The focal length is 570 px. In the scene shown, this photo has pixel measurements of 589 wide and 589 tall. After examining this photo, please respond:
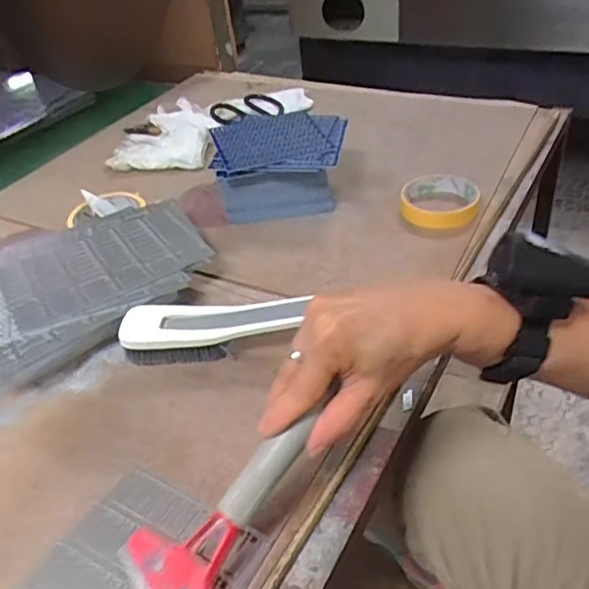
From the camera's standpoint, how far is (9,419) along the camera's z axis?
0.469 metres

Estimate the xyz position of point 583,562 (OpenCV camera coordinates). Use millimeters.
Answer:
(208, 193, 411)

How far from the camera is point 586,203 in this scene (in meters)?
1.784

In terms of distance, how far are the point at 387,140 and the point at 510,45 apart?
944 mm

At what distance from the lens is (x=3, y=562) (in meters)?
0.372

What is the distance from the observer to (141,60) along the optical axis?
1.380 m

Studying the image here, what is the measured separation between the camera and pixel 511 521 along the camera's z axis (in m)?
0.431

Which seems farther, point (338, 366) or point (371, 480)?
point (371, 480)

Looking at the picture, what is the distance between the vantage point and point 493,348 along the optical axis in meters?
0.356

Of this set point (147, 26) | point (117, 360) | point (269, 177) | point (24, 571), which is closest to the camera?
point (24, 571)

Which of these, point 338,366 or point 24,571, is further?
point 24,571

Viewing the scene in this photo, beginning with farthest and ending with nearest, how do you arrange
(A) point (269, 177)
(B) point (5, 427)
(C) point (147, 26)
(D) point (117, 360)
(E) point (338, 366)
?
(C) point (147, 26) > (A) point (269, 177) > (D) point (117, 360) > (B) point (5, 427) > (E) point (338, 366)

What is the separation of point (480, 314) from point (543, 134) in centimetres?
58.5

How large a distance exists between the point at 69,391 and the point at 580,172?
1657 mm

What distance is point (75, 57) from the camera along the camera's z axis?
5.074 ft

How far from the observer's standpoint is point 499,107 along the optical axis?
0.900 meters

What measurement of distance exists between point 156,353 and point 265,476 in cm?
19.4

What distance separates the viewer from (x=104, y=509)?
0.395 m

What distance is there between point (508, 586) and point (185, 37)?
1.143 metres

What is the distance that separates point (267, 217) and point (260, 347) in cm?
23.5

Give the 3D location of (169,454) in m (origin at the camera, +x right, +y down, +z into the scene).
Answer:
(-0.094, 0.120, 0.429)

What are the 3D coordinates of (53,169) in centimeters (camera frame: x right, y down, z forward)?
(-33.3, -17.2, 79.2)

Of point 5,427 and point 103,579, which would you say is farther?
point 5,427
